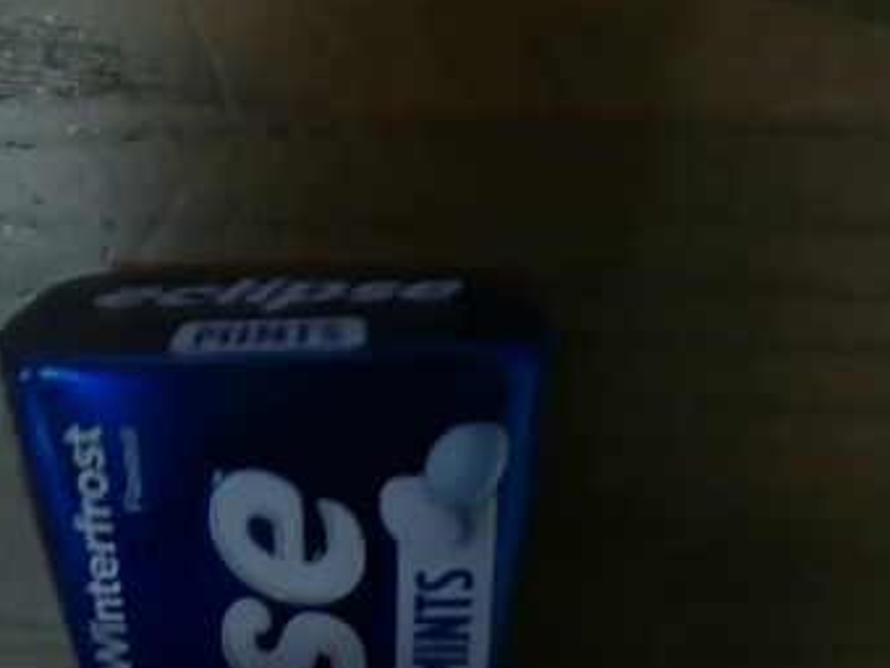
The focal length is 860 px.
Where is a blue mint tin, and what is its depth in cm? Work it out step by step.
Location: (273, 423)
Endpoints: (58, 584), (514, 584)
Size in the image = 514 − 58 = 456 px
Real size ≈ 3.3 cm
Distance = focal length × real size ÷ size in the image = 860 × 3.3 ÷ 456 = 6.2 cm
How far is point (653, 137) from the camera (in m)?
0.07
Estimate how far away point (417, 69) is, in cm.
7.2
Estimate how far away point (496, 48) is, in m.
0.07
